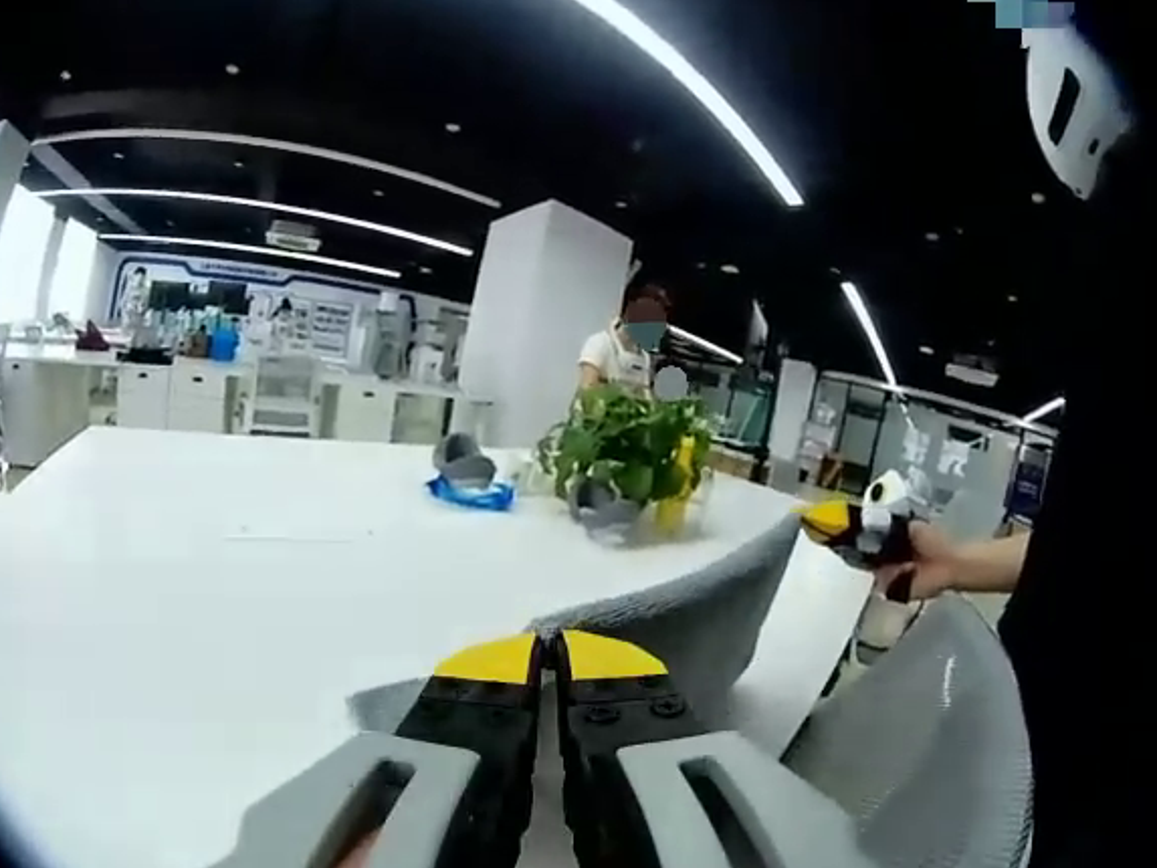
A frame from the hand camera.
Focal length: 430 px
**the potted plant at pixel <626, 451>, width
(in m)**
0.36 m

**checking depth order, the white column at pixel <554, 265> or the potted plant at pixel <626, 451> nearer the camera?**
the potted plant

